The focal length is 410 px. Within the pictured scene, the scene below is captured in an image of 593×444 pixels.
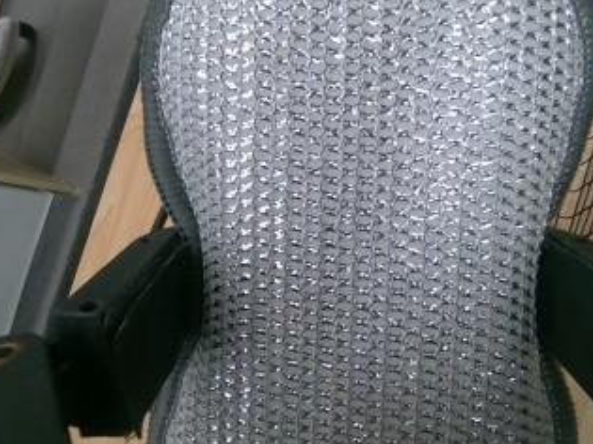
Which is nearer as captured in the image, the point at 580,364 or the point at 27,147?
the point at 580,364

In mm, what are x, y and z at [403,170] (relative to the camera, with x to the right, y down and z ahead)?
(20, -10, 76)

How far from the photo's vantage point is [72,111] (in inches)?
50.84

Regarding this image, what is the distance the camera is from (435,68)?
73 mm

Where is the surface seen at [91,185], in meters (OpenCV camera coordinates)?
(-0.601, -0.108, 1.221)

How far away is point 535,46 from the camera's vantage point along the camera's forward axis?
72mm

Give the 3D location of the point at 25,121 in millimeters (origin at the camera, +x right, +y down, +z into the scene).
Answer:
(-910, -339, 1404)

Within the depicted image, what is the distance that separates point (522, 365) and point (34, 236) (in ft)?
4.731

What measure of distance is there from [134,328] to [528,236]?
7.2 centimetres

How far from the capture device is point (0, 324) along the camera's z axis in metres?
1.293

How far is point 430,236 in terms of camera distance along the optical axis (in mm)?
76

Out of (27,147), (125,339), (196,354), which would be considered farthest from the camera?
(27,147)

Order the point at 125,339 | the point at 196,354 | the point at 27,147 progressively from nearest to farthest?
the point at 125,339
the point at 196,354
the point at 27,147

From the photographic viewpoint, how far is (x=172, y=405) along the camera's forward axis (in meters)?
0.085

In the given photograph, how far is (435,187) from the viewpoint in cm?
7.6

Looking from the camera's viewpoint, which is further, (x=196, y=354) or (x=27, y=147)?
(x=27, y=147)

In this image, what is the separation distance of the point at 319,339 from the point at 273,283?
0.046 feet

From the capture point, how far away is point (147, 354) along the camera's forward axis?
70 millimetres

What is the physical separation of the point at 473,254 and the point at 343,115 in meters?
0.036

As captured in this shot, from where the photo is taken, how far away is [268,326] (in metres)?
0.080

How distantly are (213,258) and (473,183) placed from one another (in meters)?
0.052

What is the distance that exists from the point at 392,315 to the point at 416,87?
43mm
